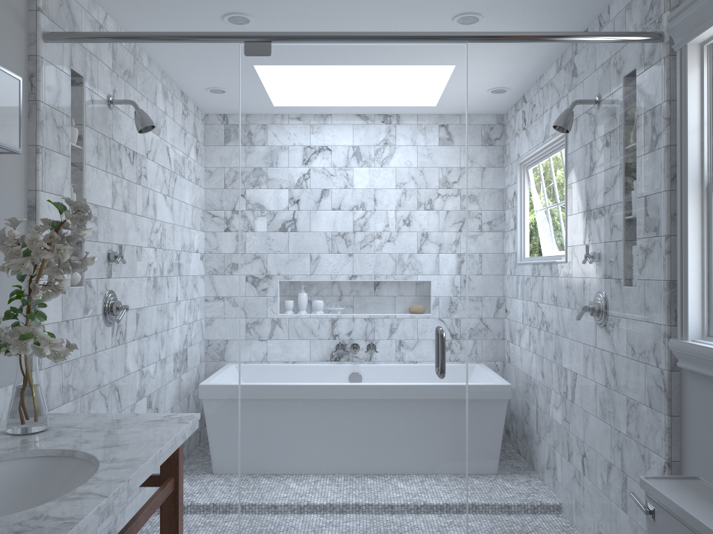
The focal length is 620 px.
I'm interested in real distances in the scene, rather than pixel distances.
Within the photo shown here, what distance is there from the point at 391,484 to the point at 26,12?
4.06 m

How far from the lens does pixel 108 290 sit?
5.18 metres

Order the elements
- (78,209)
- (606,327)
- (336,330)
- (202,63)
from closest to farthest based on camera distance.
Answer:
(78,209) < (606,327) < (336,330) < (202,63)

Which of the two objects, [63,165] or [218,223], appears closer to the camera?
[63,165]

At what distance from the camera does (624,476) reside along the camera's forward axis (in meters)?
4.49

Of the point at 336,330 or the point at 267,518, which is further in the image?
the point at 336,330

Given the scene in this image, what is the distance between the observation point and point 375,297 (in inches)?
255

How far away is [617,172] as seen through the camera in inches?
220

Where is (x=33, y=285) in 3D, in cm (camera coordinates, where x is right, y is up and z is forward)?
(-97, -6, 186)

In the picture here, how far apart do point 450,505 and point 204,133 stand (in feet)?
16.3

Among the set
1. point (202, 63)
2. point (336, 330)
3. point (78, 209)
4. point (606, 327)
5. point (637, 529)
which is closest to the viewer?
point (78, 209)

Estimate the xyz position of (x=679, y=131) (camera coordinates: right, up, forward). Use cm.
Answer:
(113, 47, 216)

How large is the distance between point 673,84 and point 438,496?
3567mm

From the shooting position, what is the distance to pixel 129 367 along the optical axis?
200 inches

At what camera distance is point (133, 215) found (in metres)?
5.73

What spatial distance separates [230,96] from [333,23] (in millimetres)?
4418

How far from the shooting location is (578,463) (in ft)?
15.9

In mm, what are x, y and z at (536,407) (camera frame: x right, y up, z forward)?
(1607, -1259, 5513)

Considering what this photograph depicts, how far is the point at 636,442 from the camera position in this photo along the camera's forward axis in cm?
451

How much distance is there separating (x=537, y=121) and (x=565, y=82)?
47 cm

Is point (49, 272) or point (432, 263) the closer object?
point (49, 272)

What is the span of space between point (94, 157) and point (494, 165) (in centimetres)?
428

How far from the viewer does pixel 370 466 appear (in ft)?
16.7
